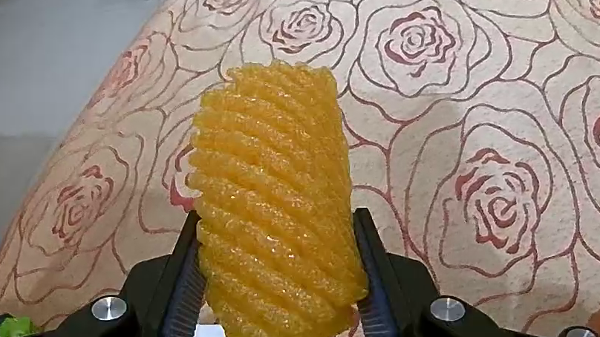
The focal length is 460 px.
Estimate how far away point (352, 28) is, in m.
0.345
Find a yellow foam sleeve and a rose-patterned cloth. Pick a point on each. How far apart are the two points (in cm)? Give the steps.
Yellow foam sleeve: at (281, 266), depth ~ 9.8 cm
Rose-patterned cloth: at (578, 119), depth ~ 22.4 cm
Gap across the image ~ 17.5 cm
Depth gap = 22.4 - 9.8 = 12.6 cm
Total distance = sqrt(gap across the image**2 + depth gap**2) = sqrt(17.5**2 + 12.6**2) = 21.6 cm
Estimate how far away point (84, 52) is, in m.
1.381
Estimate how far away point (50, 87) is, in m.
1.294
